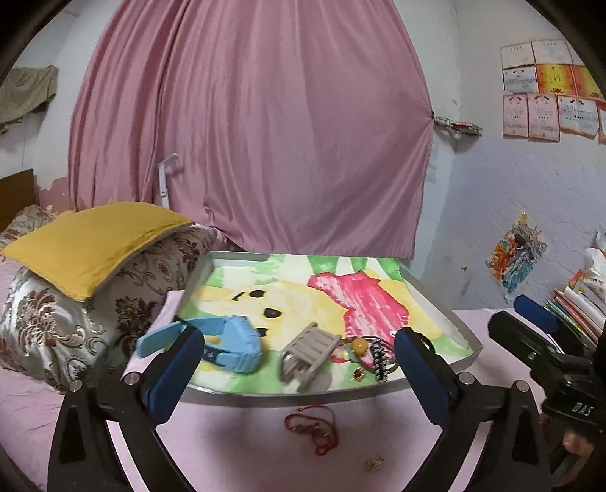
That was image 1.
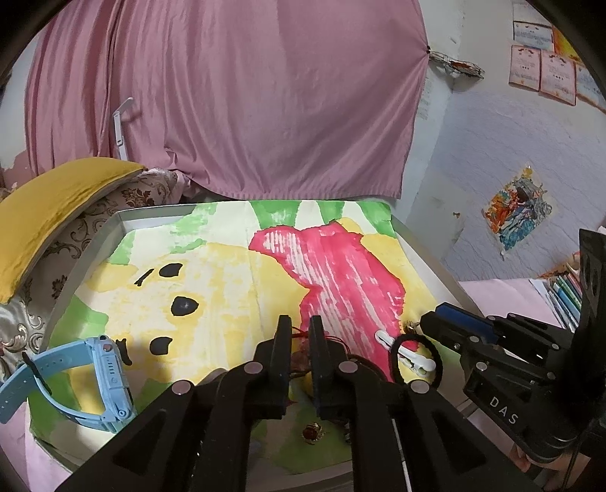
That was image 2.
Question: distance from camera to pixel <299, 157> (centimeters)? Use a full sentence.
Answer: The distance from the camera to pixel <299, 157> comes out to 108.3 cm.

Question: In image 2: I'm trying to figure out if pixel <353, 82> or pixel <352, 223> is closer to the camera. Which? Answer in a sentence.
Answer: From the camera's viewpoint, the closer of pixel <353, 82> and pixel <352, 223> is pixel <352, 223>.

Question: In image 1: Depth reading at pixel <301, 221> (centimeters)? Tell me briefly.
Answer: The image puts pixel <301, 221> at a depth of 129.9 cm.

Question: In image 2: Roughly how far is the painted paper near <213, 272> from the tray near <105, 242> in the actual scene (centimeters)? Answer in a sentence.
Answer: In the real scene, the painted paper near <213, 272> and the tray near <105, 242> are separated by 12.6 cm, point to point.

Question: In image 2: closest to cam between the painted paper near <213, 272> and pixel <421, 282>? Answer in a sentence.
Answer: Comparing the painted paper near <213, 272> with pixel <421, 282>, the nearer to the camera is the painted paper near <213, 272>.

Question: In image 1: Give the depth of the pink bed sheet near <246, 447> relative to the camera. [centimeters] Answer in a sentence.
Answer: Seen from the camera, the pink bed sheet near <246, 447> lies at a depth of 13.1 cm.

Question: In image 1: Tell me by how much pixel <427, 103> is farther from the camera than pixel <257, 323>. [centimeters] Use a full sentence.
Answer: The distance from the camera to pixel <427, 103> minus the distance to pixel <257, 323> comes out to 73.7 cm.

